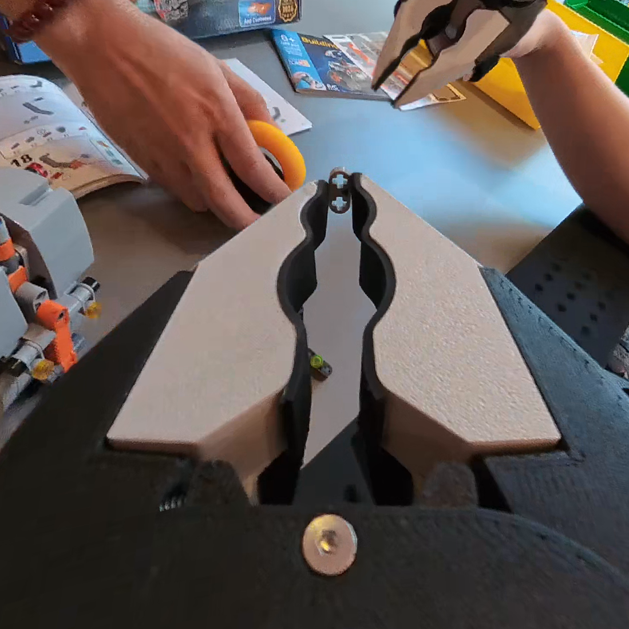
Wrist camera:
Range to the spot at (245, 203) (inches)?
12.6 in
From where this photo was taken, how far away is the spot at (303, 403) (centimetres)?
8.2 cm
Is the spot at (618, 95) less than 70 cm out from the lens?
yes
